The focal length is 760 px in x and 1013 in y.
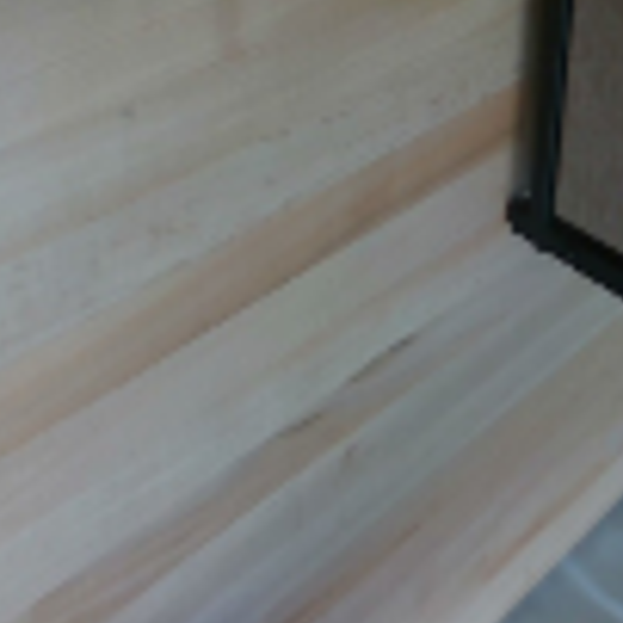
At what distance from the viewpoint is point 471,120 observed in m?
0.536

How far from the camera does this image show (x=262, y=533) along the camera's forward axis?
529 millimetres

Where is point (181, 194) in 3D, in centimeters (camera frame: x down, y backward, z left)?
(-4.8, -42.0, 7.1)

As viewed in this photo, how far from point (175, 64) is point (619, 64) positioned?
277 mm

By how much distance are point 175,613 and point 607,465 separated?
51.9 centimetres

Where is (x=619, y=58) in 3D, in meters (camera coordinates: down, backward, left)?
(-0.117, -0.485, -0.191)

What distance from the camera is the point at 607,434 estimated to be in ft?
2.641

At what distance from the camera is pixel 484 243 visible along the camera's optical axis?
587 mm

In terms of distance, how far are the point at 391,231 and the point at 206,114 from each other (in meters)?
0.157

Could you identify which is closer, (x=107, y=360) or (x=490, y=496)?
(x=107, y=360)

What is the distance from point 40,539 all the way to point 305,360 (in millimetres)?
185

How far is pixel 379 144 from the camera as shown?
1.604ft

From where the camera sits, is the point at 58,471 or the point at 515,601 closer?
the point at 58,471

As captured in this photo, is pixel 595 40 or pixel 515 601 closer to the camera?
pixel 595 40

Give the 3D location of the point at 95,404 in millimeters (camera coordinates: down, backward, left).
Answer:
(39, -424, 121)

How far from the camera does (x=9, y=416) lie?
0.396 metres

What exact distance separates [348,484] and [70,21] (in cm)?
31.9

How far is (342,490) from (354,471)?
0.014 meters

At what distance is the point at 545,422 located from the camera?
28.47 inches

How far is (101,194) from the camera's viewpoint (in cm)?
39.5

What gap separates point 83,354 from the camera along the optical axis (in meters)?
0.413
